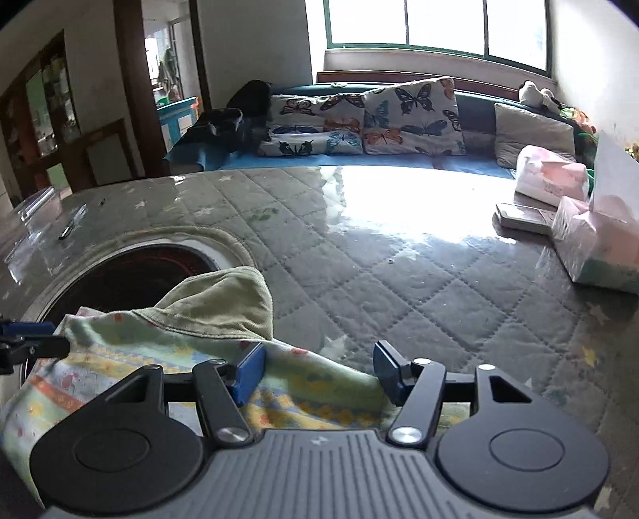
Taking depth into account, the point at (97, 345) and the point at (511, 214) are 41 centimeters apart.
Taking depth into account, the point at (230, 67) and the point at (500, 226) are 208 centimeters apart.
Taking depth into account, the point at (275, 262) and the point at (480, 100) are 182 centimeters apart.
